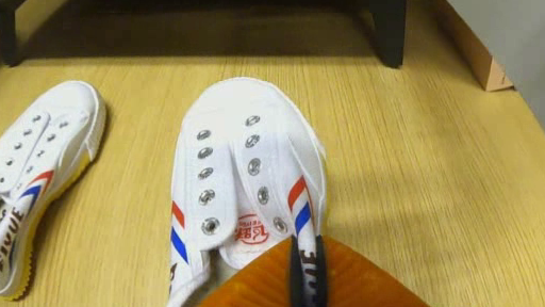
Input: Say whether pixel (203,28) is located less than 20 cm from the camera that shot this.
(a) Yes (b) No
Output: b
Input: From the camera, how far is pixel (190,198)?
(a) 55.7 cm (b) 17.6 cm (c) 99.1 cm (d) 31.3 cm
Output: b
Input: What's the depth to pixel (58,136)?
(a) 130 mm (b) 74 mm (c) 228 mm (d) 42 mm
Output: c
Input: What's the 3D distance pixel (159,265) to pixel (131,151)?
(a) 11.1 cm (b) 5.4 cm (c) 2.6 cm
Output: a
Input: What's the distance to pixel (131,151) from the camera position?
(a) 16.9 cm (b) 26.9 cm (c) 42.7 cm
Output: b
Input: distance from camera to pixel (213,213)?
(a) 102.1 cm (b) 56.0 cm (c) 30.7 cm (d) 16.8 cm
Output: d
